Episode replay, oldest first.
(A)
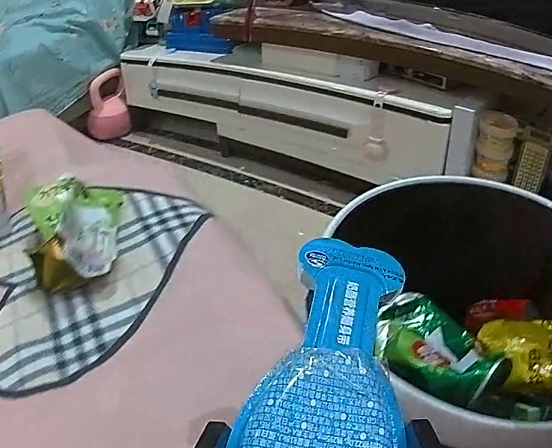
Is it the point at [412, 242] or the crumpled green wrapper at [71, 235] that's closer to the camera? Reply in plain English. From the camera's viewpoint, the closer of the point at [412, 242] and the crumpled green wrapper at [71, 235] is the crumpled green wrapper at [71, 235].
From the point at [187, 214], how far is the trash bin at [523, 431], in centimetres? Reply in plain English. The trash bin at [523, 431] lies at a distance from the point at [187, 214] of about 25 centimetres.
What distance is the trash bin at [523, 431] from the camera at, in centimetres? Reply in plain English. The distance between the lens and the trash bin at [523, 431] is 15 centimetres.
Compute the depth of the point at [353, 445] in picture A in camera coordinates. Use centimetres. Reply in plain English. In camera coordinates, the point at [353, 445] in picture A has a depth of 10 centimetres.
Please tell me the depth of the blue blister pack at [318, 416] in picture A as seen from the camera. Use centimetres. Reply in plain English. The blue blister pack at [318, 416] in picture A has a depth from the camera of 10 centimetres.
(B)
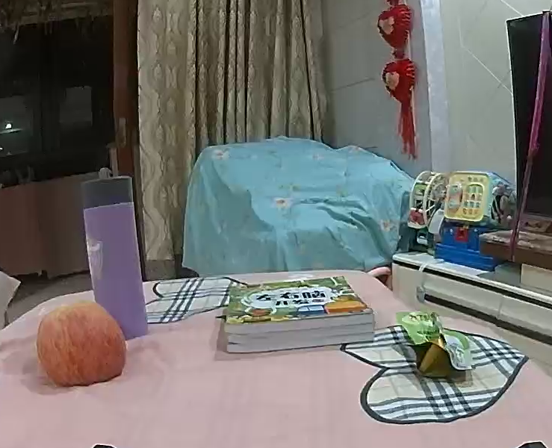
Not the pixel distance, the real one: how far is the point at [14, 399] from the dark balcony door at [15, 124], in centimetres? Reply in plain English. The dark balcony door at [15, 124] lies at a distance from the point at [14, 399] of about 364 centimetres.
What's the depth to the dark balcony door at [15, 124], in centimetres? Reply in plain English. The dark balcony door at [15, 124] lies at roughly 331 centimetres from the camera.
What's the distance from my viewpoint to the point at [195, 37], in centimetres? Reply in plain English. The depth at the point at [195, 37] is 247 centimetres.
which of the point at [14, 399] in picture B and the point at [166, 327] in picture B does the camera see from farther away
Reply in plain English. For the point at [14, 399] in picture B versus the point at [166, 327] in picture B, the deeper object is the point at [166, 327] in picture B.
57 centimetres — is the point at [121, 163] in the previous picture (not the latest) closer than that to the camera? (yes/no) Yes
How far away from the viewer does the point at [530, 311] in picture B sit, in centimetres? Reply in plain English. The image puts the point at [530, 311] in picture B at a depth of 119 centimetres.
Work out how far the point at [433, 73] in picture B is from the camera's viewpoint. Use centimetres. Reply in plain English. Measured from the camera, the point at [433, 73] in picture B is 191 centimetres away.
